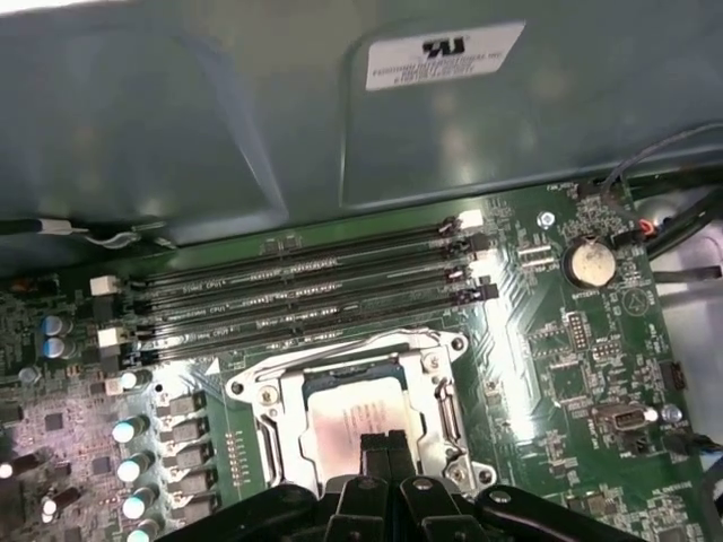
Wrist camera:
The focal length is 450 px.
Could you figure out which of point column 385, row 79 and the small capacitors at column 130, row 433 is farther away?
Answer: the small capacitors at column 130, row 433
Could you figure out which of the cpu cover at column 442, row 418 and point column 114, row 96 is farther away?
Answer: the cpu cover at column 442, row 418
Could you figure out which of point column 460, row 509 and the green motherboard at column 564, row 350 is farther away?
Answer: the green motherboard at column 564, row 350
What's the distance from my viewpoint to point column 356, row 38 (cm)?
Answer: approximately 7.9 cm
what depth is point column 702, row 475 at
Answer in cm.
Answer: approximately 19.2 cm
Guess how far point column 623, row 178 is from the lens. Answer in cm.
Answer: approximately 20.8 cm
